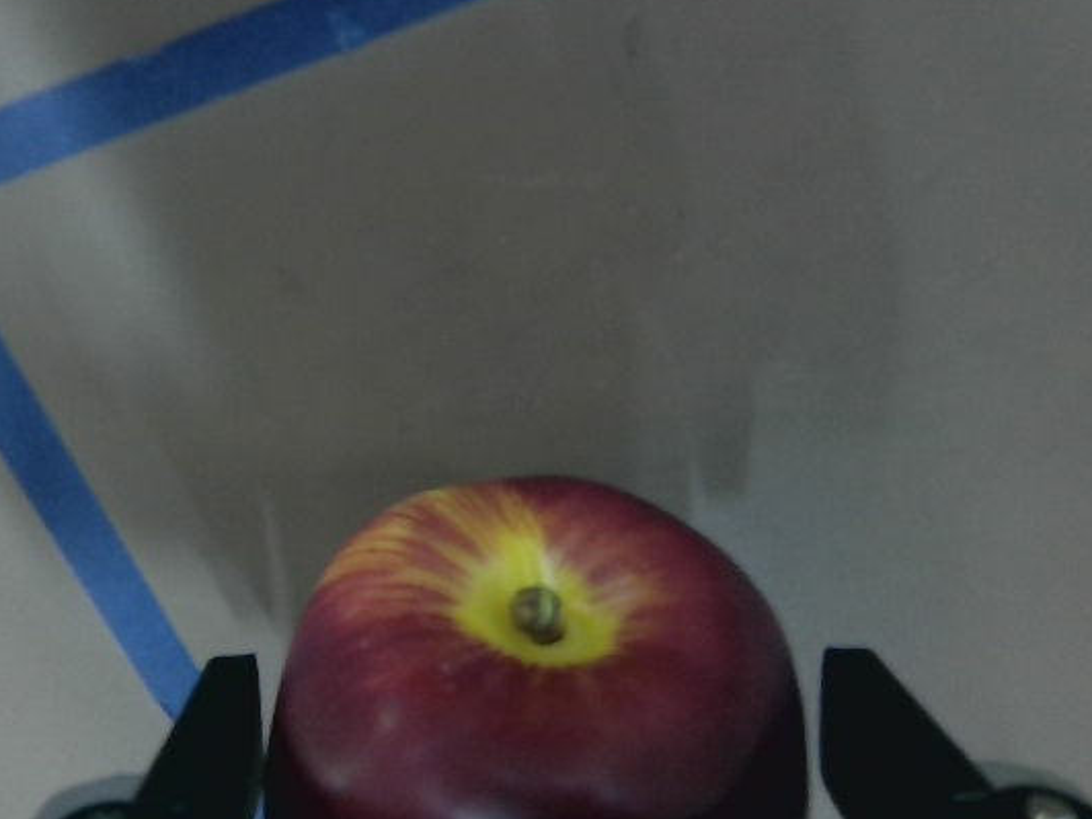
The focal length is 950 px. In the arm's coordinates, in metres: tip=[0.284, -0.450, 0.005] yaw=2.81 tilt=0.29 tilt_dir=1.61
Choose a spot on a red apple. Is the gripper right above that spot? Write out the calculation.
Red apple: pixel (526, 649)
Spot straight below the gripper: (515, 601)
Error right in the picture ~ -0.006 m
Error up in the picture ~ 0.024 m (as if seen from straight overhead; perspective puts the point's pixel below the landing spot)
Picture right, in the arm's axes = (cos(yaw), sin(yaw)) = (cos(2.81), sin(2.81)) = (-0.946, 0.326)
Picture up, in the arm's axes = (-sin(yaw), cos(yaw)) = (-0.326, -0.946)
Move = error right * picture right + error up * picture up = -0.006 * (-0.946, 0.326) + 0.024 * (-0.326, -0.946) = (-0.002, -0.025) m
Target = tip + move = (0.284, -0.450) + (-0.002, -0.025) = (0.282, -0.475) m
Distance to move = sqrt((-0.002)**2 + (-0.025)**2) = 0.025 m
Lined up (within 0.02 m)? 0.025 >= 0.02, so no
